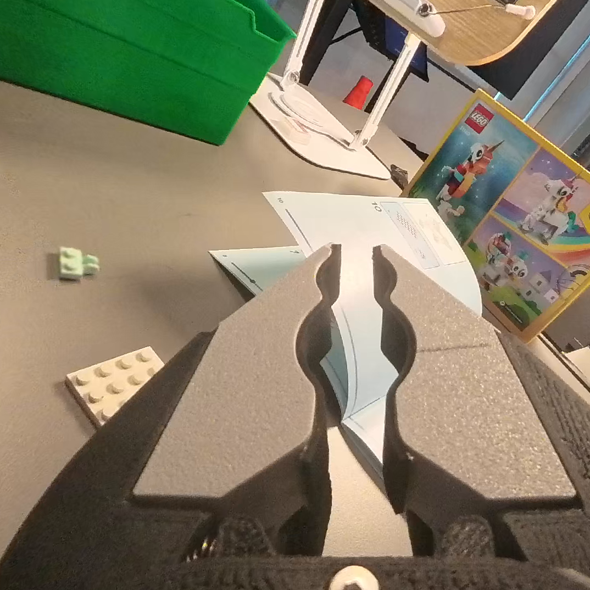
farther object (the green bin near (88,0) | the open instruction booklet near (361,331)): the green bin
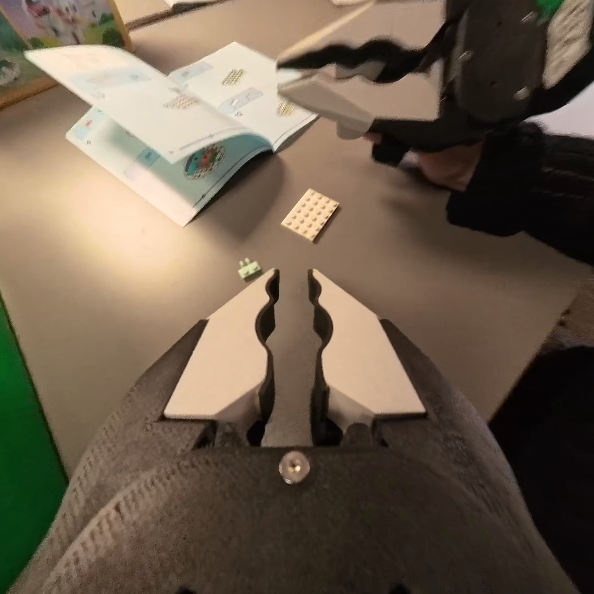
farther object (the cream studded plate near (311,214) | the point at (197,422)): the cream studded plate near (311,214)
